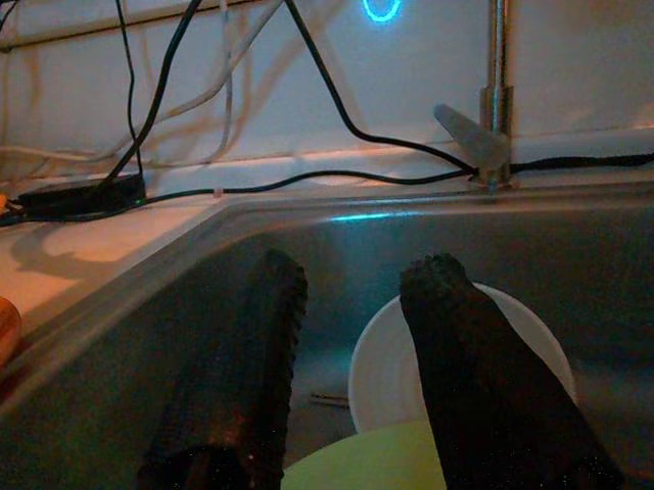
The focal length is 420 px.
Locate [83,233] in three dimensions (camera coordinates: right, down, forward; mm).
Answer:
(-243, -6, 409)

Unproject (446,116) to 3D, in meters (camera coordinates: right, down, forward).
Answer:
(0.100, -0.103, 0.344)

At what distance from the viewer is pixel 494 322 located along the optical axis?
72 mm

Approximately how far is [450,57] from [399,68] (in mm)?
49

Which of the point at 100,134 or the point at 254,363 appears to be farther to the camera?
the point at 100,134

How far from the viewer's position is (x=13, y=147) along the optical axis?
0.547 meters

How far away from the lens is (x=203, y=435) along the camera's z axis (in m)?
0.056

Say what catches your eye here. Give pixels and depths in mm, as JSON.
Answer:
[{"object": "tap", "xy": [491, 102], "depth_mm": 356}]

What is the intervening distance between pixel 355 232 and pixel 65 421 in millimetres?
256

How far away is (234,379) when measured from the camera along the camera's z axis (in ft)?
0.203

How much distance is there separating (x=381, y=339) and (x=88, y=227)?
12.63 inches

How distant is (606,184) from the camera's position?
338 millimetres

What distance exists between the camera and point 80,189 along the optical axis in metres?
0.483

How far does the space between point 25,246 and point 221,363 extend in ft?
1.383

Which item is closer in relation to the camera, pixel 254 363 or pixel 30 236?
pixel 254 363

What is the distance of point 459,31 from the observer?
0.382m

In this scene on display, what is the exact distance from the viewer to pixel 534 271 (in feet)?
1.167

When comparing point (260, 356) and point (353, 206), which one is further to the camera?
point (353, 206)
